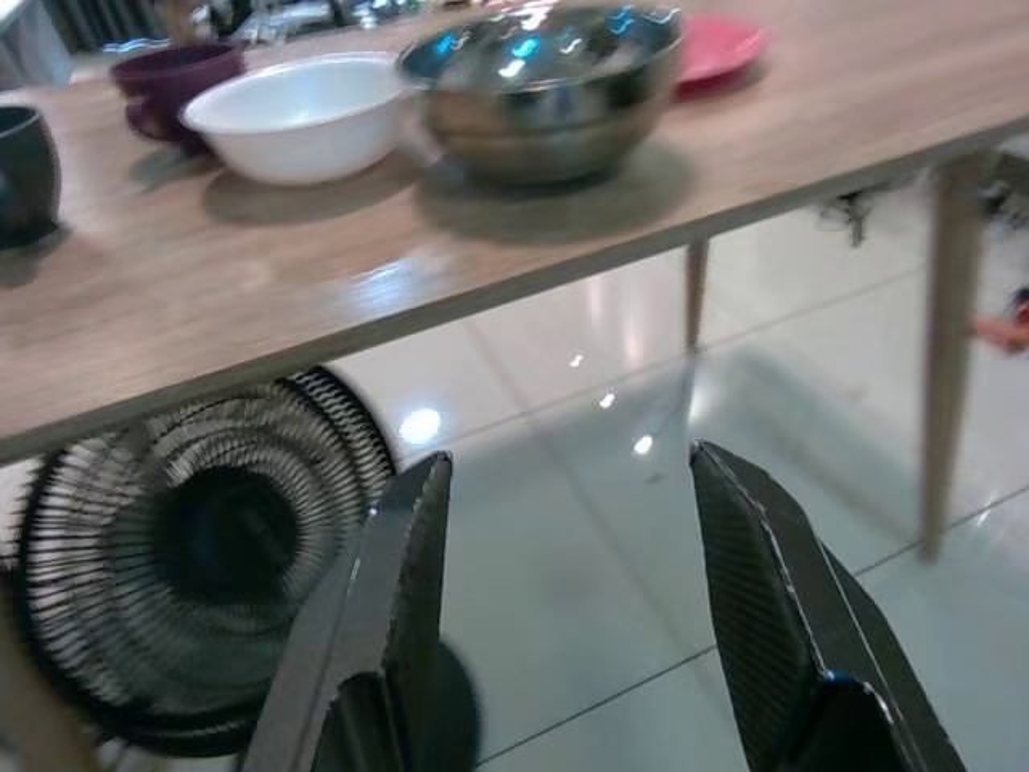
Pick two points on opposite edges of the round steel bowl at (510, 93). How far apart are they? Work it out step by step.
Physical span ≈ 13.9 cm
Opposite edges: (422, 93), (668, 93)
Span in pixels = 668 - 422 = 246 px
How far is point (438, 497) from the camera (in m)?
0.100
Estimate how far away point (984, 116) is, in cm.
40.4
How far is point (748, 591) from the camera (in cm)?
7.9
